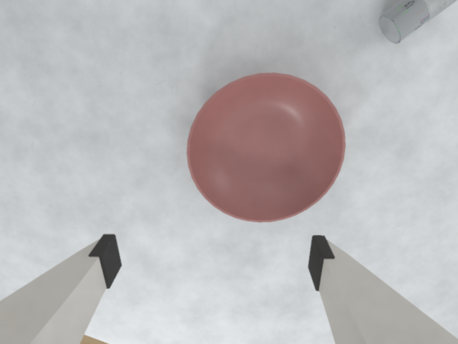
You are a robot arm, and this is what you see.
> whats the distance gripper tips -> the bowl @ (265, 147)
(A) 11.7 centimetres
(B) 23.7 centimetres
(B)
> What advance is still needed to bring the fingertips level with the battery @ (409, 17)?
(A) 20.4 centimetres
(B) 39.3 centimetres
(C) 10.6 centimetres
(A)
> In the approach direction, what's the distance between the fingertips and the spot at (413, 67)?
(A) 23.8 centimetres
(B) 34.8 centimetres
(A)
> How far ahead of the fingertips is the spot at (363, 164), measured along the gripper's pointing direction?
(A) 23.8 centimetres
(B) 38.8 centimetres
(A)
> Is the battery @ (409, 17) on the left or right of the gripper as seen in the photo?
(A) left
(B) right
(B)
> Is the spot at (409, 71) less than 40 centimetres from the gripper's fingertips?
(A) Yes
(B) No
(A)
